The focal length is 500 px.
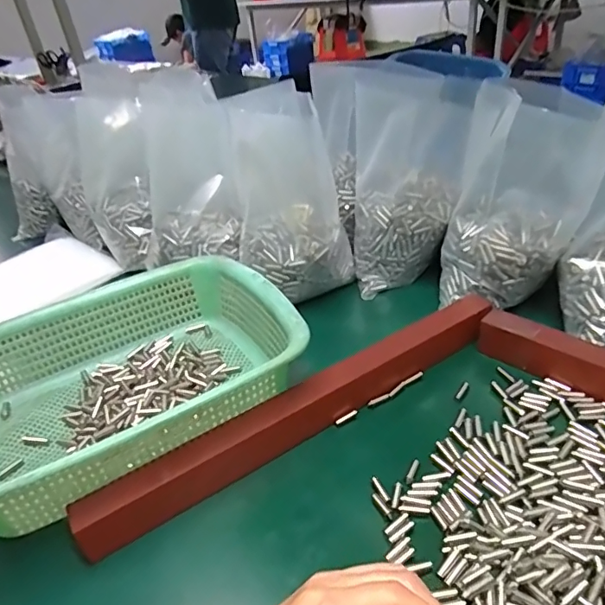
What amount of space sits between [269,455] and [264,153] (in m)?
0.325

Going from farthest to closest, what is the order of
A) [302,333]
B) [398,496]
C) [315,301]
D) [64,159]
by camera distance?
1. [64,159]
2. [315,301]
3. [302,333]
4. [398,496]

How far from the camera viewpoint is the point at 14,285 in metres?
0.717

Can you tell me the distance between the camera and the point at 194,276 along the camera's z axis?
0.546 m

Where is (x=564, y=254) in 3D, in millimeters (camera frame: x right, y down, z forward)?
(246, -45, 470)

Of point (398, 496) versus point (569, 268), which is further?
point (569, 268)

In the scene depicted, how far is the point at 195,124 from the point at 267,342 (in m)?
0.264

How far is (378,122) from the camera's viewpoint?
535 mm

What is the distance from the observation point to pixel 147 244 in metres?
0.677

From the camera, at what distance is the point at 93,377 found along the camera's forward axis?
1.620 ft

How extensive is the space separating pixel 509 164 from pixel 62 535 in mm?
512

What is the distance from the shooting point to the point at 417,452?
38.9cm

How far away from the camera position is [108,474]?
1.173 feet

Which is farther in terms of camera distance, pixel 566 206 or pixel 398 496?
pixel 566 206

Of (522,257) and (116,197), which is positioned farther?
(116,197)

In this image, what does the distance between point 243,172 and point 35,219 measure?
45.0 cm

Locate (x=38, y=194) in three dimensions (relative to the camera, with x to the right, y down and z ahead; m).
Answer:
(-0.418, -0.172, 0.793)

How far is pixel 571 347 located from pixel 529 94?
244 mm

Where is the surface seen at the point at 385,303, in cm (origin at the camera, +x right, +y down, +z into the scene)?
(10.0, 0.2, 60.8)

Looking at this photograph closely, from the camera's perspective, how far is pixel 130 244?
0.681m

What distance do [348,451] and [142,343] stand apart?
258 millimetres

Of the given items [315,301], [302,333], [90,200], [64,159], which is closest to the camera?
[302,333]

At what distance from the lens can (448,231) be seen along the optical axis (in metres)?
0.538
